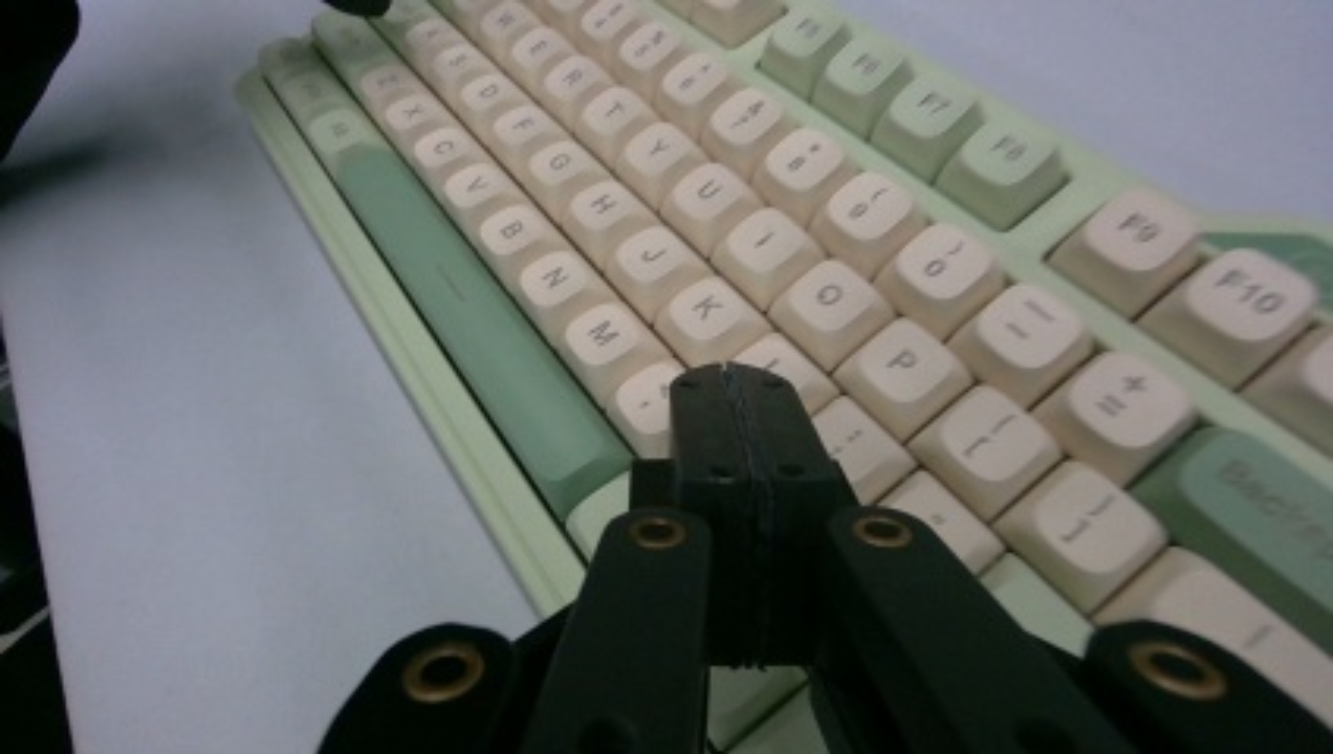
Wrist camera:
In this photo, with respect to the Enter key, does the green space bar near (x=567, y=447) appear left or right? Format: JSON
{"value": "left"}
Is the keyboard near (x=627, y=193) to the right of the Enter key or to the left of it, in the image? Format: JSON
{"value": "left"}
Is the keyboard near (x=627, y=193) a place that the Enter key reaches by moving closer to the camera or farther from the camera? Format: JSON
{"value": "farther"}
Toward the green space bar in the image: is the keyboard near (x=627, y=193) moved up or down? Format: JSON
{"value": "down"}
